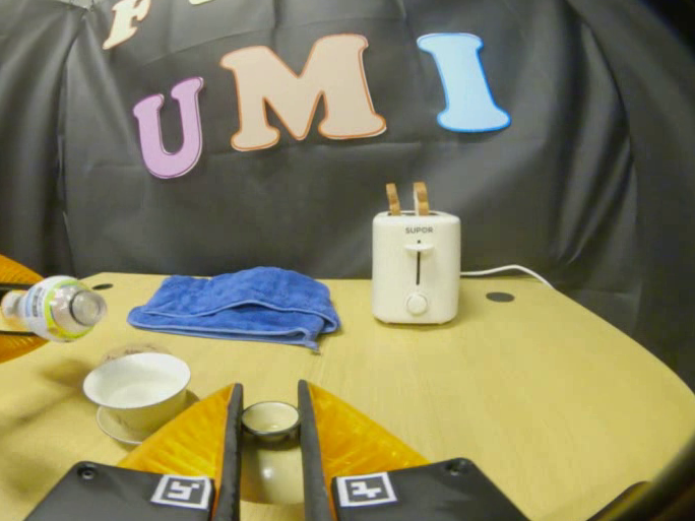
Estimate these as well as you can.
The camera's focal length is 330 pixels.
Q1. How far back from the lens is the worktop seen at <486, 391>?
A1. about 0.277 metres

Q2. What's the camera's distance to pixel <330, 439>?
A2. about 0.097 metres

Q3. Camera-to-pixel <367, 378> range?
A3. about 0.318 metres

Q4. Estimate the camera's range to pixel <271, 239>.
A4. about 0.747 metres

